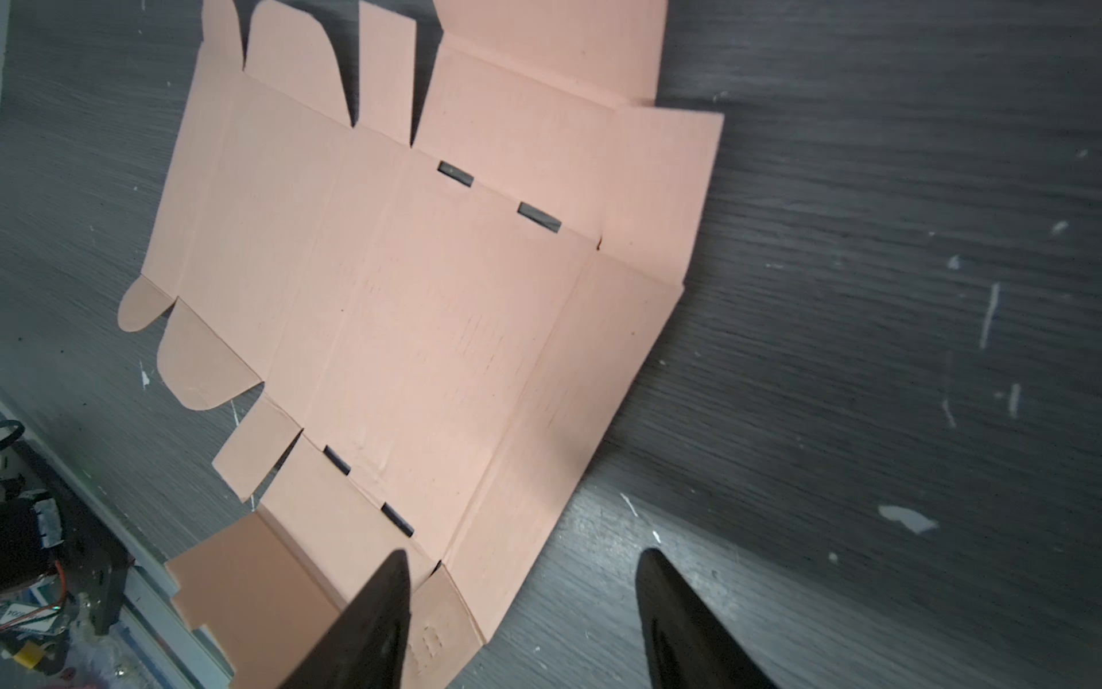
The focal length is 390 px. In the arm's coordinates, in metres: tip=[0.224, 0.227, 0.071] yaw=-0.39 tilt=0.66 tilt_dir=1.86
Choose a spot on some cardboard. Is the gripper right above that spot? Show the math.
Cardboard: at (438, 285)
Spot straight below the gripper: (589, 492)
Gap right in the picture ≈ -0.067 m
Gap up in the picture ≈ 0.078 m
Picture right, in the arm's axes = (cos(yaw), sin(yaw)) = (cos(-0.39), sin(-0.39)) = (0.925, -0.380)
Picture up, in the arm's axes = (-sin(yaw), cos(yaw)) = (0.380, 0.925)
Move = gap right · picture right + gap up · picture up = -0.067 · (0.925, -0.380) + 0.078 · (0.380, 0.925) = (-0.032, 0.098) m
New position = tip + move = (0.224, 0.227) + (-0.032, 0.098) = (0.192, 0.325) m
Distance to move = √((-0.032)² + 0.098²) = 0.103 m
Lined up (within 0.02 m)? 0.103 ≥ 0.02, so no
